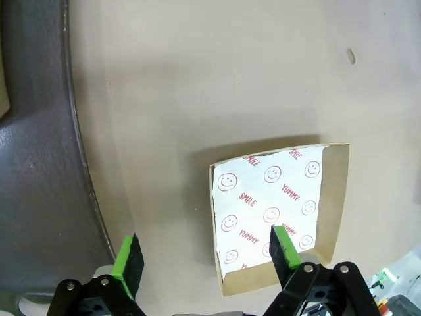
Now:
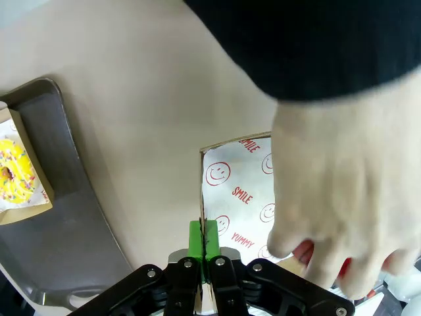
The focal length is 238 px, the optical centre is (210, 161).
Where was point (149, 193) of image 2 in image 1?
[169, 122]
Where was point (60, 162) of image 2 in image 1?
[33, 58]
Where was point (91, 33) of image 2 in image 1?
out of view
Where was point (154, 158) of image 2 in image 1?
[188, 61]
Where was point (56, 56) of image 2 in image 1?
out of view
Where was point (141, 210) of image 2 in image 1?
[149, 154]
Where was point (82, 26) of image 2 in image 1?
out of view
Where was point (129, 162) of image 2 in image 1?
[146, 63]
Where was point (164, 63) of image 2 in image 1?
out of view
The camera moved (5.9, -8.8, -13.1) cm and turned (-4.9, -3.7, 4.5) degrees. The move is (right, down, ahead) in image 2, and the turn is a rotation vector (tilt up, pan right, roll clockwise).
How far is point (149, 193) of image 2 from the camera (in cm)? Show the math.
Same point in image 1: (169, 122)
Lens distortion: small
Without the rotation = (169, 122) rotated by (4.9, 3.7, -4.5) degrees = (180, 104)
Disparity in y = 104 - 193 = -89 px
Pixels from centre = 104 - 161 = -57 px
Depth = (focal length × move down - pixels from centre × move ahead) / disparity = (238 × (-8.8) - (-57) × (-13.1)) / (-89) = (-2094.4 - 746.7) / (-89) = -2841.1 / (-89) = 31.9 cm
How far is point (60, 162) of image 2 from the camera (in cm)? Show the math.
Same point in image 1: (33, 58)
Lens distortion: too large to triangulate
Depth ≈ 27.7 cm
